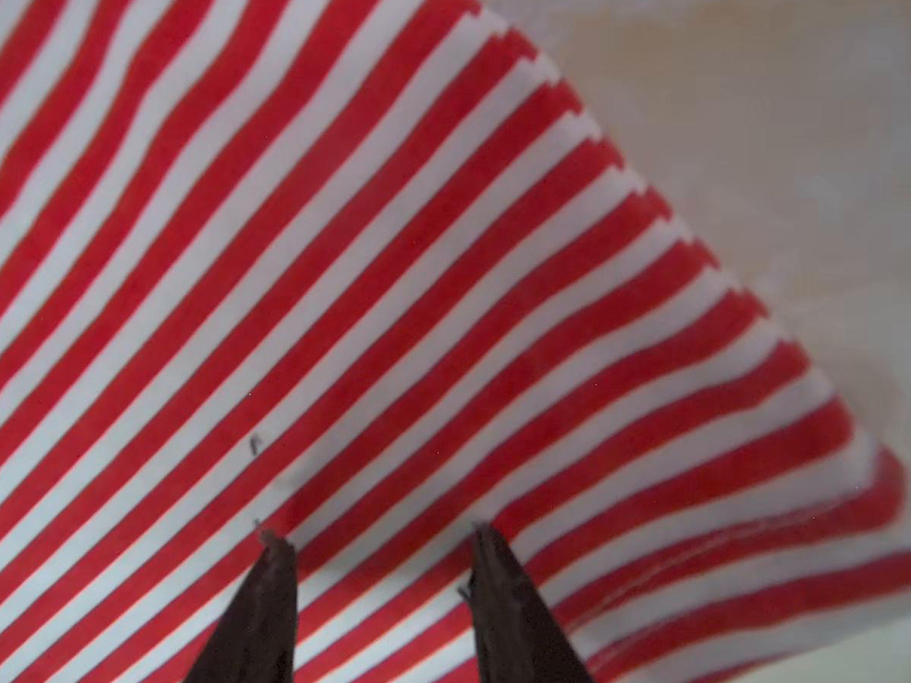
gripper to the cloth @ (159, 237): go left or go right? left
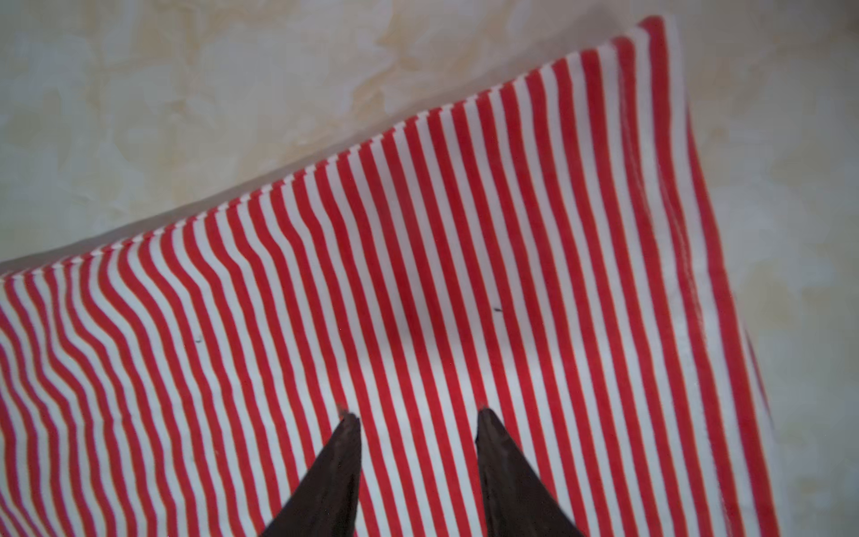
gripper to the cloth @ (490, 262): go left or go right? right
